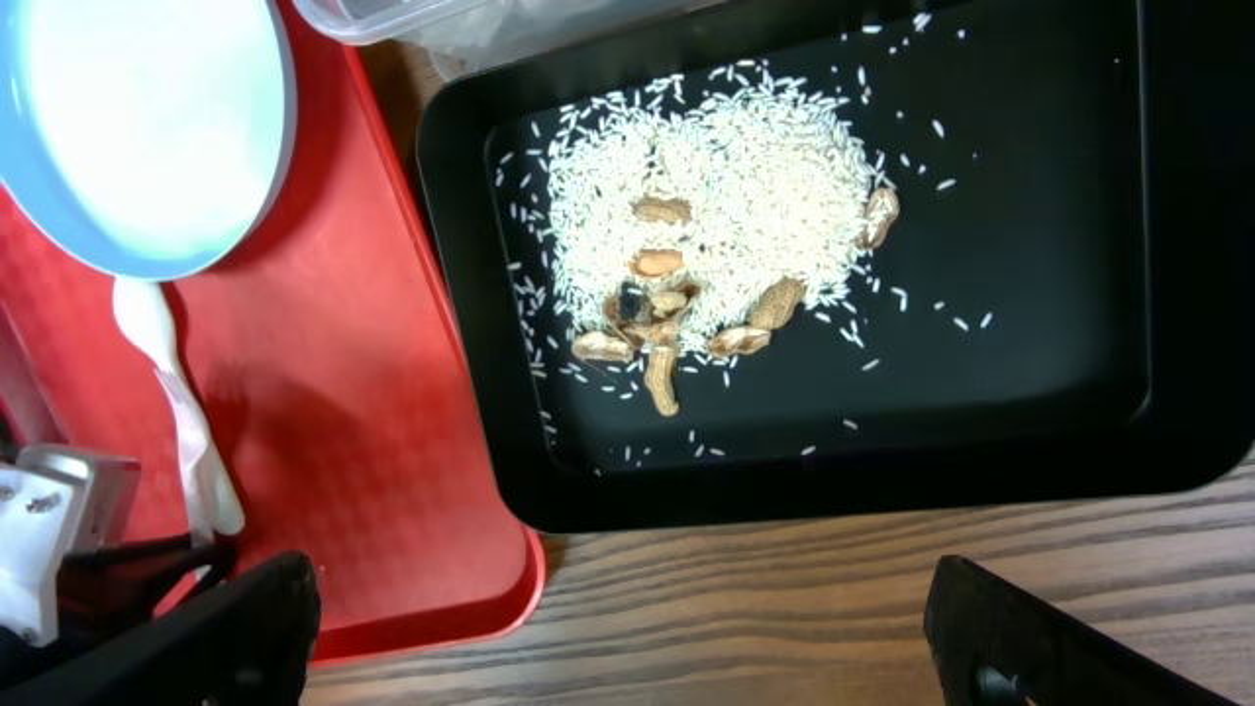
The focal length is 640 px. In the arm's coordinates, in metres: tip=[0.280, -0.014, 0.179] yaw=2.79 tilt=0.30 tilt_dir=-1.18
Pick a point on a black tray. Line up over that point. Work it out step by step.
Black tray: pixel (1073, 403)
Spot straight below the gripper: (711, 344)
Offset right in the image ≈ 0.142 m
Offset up in the image ≈ -0.017 m
Image right, in the arm's axes = (cos(yaw), sin(yaw)) = (cos(2.79), sin(2.79)) = (-0.939, 0.344)
Image up, in the arm's axes = (-sin(yaw), cos(yaw)) = (-0.344, -0.939)
Move = offset right × image right + offset up × image up = 0.142 × (-0.939, 0.344) + (-0.017) × (-0.344, -0.939) = (-0.127, 0.065) m
Goal = tip + move = (0.280, -0.014) + (-0.127, 0.065) = (0.153, 0.051) m
Distance to move = √((-0.127)² + 0.065²) = 0.143 m
Lined up before moving (within 0.02 m)? 0.143 ≥ 0.02, so no
